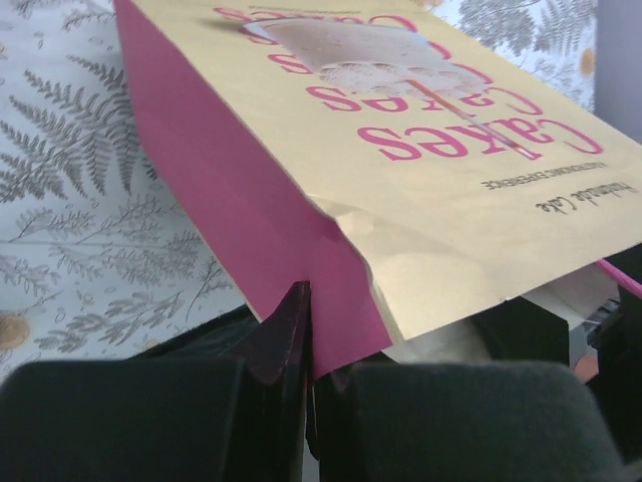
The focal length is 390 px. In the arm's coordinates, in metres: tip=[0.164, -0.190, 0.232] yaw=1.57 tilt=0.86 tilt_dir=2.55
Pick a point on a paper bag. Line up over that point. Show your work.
Paper bag: at (346, 146)
Where the gripper would land: (172, 223)
Error right in the image: about 0.005 m
Error up in the image: about 0.054 m
Image right, in the arm's axes = (cos(yaw), sin(yaw)) = (cos(1.57), sin(1.57)) = (0.001, 1.000)
Image up, in the arm's axes = (-sin(yaw), cos(yaw)) = (-1.000, 0.001)
Move = error right * image right + error up * image up = 0.005 * (0.001, 1.000) + 0.054 * (-1.000, 0.001) = (-0.054, 0.005) m
New position = tip + move = (0.164, -0.190) + (-0.054, 0.005) = (0.110, -0.185) m
Distance to move = sqrt((-0.054)^2 + 0.005^2) = 0.054 m
Lined up before moving (within 0.02 m)? 0.054 >= 0.02, so no
